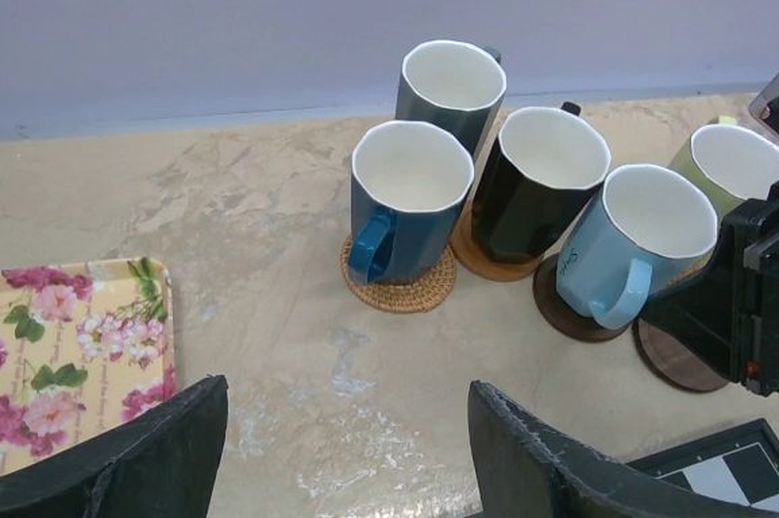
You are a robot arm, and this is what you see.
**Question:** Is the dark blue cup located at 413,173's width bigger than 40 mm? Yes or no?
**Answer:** yes

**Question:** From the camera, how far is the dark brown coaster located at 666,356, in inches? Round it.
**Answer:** 17 in

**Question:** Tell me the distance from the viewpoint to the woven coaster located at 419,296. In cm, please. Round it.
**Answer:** 44 cm

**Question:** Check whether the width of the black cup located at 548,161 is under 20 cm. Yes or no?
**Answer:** yes

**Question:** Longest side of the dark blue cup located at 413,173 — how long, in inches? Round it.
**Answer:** 5 in

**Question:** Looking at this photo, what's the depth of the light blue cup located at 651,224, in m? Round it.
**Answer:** 0.38 m

